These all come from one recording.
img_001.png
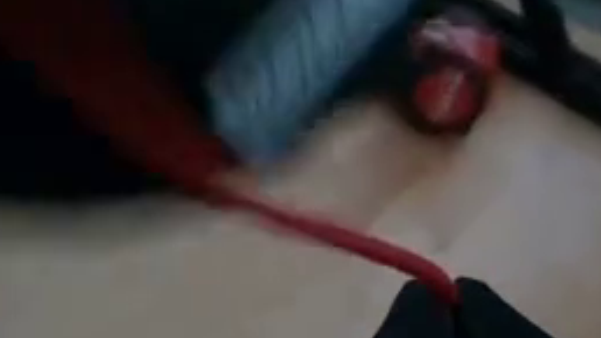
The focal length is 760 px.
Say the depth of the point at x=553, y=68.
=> Its depth is about 0.585 m.
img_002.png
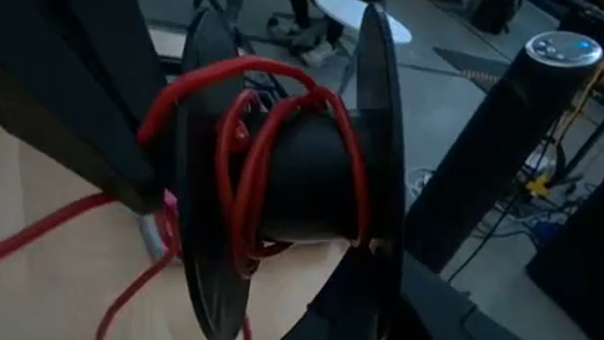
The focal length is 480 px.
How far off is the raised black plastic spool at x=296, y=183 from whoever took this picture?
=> That's 0.108 m.
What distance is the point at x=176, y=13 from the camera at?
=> The depth is 2.812 m.
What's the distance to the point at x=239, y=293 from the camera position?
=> Around 0.117 m.
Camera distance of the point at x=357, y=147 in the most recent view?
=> Roughly 0.105 m.
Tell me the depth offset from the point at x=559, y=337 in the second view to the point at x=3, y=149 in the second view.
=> Something like -1.299 m.
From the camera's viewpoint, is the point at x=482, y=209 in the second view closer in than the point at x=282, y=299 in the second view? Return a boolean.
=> False
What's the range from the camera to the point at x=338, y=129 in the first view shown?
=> 0.472 m from the camera.
